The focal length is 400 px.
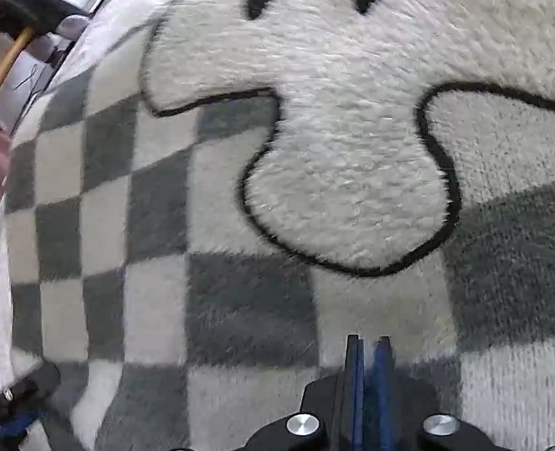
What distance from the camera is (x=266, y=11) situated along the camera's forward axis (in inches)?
6.30

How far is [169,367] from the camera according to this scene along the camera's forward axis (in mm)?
145

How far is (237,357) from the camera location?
0.424 feet

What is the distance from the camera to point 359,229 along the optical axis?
117mm

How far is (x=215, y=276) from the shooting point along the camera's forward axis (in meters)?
0.144

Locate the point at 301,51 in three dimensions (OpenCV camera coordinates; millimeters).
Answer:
(7, -69, 145)

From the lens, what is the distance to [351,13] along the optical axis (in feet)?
0.454

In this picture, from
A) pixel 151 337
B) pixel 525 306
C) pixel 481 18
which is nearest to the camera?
pixel 525 306

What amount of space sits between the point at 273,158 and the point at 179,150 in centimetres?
5.2

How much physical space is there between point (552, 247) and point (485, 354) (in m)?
0.034

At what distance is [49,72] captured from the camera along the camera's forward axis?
4.520ft

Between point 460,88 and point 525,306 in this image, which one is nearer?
point 525,306

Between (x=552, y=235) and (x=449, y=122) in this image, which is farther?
(x=449, y=122)

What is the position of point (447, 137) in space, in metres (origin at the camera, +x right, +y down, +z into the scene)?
(0.051, -0.028, 0.110)

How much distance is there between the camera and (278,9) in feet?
0.515

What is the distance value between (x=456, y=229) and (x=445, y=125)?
34 mm

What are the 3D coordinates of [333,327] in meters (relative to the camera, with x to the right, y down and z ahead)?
(0.017, 0.031, 0.116)

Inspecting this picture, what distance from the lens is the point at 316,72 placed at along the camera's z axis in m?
0.139

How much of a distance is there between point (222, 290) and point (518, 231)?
10.0 cm

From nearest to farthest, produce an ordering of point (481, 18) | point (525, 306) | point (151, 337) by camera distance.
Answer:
point (525, 306), point (481, 18), point (151, 337)

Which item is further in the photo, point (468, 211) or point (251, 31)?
point (251, 31)

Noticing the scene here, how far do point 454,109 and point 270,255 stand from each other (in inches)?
3.06

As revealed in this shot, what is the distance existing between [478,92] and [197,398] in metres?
0.145
